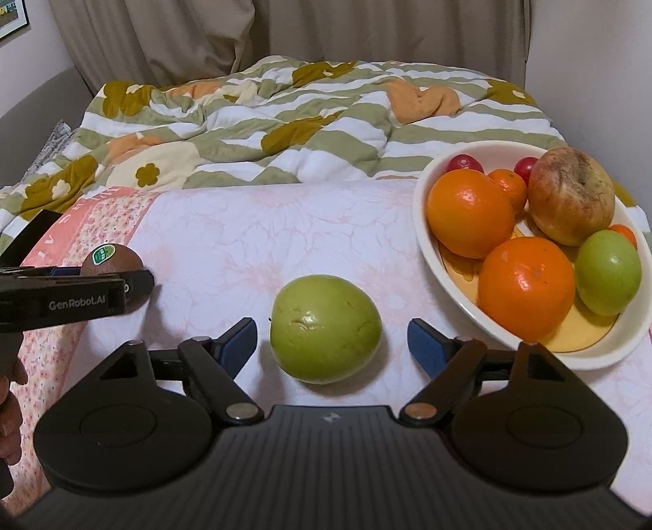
Judging by the image, how wide do you think the green apple at x=327, y=328 is? Tell me briefly. Approximately 5.1 centimeters.
Which is more close to camera, the green striped flowered quilt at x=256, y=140 or the green apple at x=327, y=328? Answer in a sentence. The green apple is closer to the camera.
How far away does the brownish apple at x=571, y=195 sit from the point where this was shot? Tell me briefly. Close to 14.6 centimeters.
